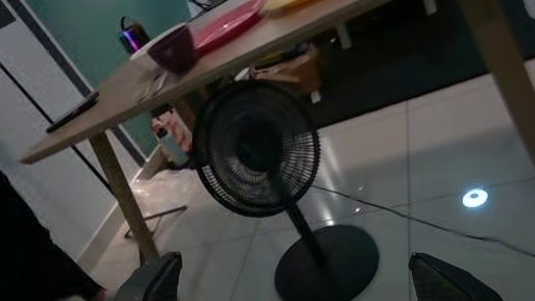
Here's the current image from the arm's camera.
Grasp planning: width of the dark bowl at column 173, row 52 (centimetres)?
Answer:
7.5
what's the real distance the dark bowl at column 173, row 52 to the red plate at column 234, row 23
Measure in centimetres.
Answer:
12.8
